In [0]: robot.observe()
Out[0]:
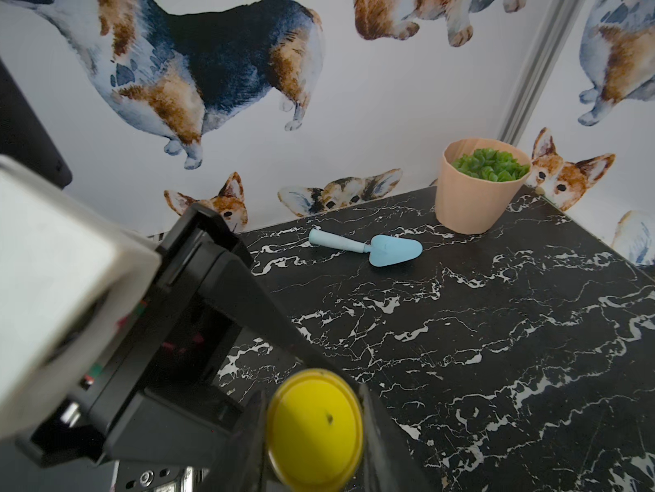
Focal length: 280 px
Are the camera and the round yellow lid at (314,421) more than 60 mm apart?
yes
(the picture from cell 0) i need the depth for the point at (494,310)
418 mm
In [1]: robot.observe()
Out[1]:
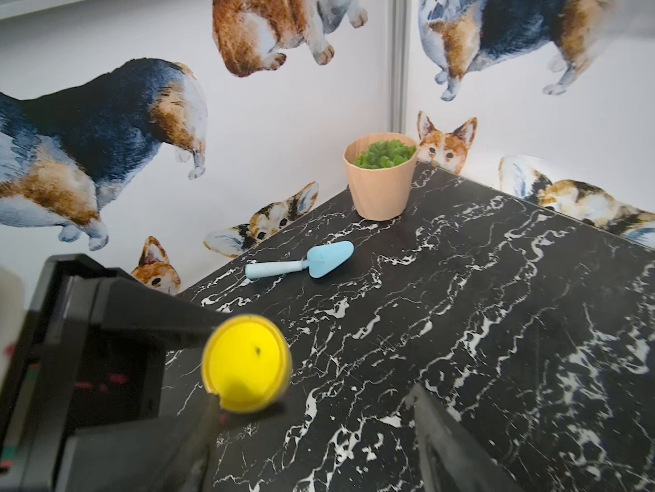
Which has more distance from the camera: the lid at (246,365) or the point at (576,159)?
the point at (576,159)
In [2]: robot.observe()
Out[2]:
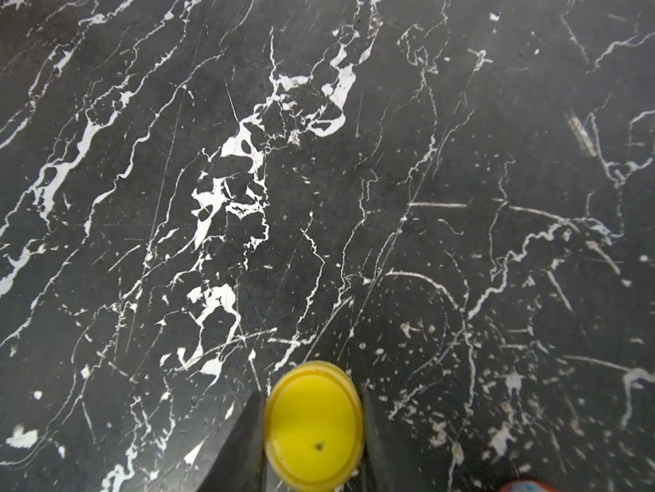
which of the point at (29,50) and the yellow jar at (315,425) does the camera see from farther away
the point at (29,50)
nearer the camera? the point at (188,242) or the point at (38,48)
the point at (188,242)
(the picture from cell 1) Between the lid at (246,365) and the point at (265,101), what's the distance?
496 mm
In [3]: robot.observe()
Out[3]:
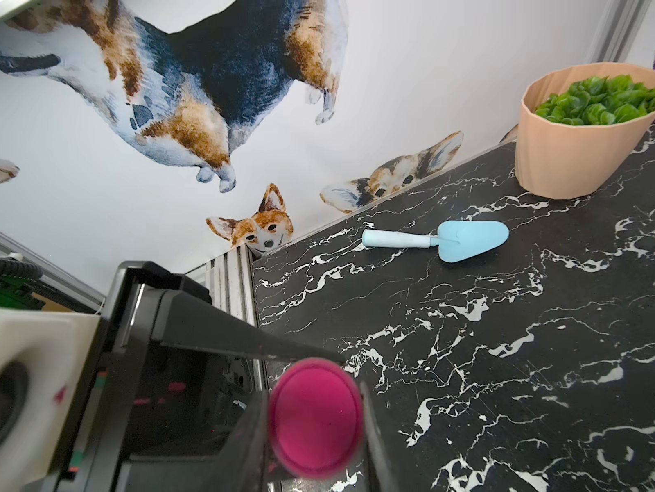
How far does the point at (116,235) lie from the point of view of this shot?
453 mm
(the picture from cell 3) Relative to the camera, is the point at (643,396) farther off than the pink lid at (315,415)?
yes
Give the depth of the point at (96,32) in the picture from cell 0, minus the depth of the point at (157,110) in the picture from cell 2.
176 mm
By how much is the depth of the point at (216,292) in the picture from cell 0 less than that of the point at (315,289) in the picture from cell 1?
361 mm
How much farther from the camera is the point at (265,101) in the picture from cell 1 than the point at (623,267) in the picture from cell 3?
165 mm
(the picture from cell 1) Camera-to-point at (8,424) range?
83 mm
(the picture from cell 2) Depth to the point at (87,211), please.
147 mm
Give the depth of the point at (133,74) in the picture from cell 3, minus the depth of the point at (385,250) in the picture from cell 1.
-178 mm
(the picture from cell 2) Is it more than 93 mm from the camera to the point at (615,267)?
yes
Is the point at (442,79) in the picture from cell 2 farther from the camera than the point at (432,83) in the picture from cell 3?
no
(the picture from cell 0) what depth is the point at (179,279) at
104 mm
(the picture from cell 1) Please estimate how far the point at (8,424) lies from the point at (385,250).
467 mm
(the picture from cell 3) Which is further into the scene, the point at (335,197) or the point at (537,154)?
the point at (335,197)
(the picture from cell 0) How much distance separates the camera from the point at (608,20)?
453 mm
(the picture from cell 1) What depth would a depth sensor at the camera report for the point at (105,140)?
382 mm
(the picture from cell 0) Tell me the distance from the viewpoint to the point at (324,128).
511 mm
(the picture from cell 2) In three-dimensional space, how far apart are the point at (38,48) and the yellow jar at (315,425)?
286 mm
